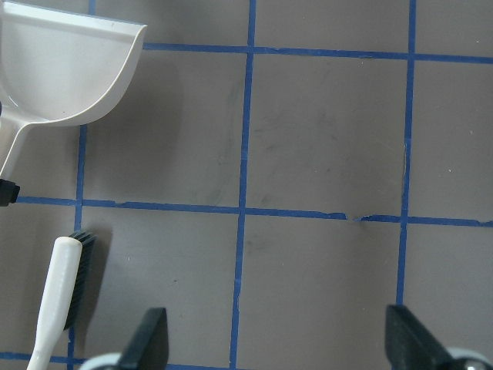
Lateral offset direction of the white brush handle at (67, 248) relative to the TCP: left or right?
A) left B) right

A

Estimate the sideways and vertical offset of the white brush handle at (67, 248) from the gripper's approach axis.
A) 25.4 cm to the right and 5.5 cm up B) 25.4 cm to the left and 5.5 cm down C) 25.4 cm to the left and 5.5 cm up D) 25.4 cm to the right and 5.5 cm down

B

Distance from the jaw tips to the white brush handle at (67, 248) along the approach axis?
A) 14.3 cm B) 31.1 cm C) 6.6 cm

B

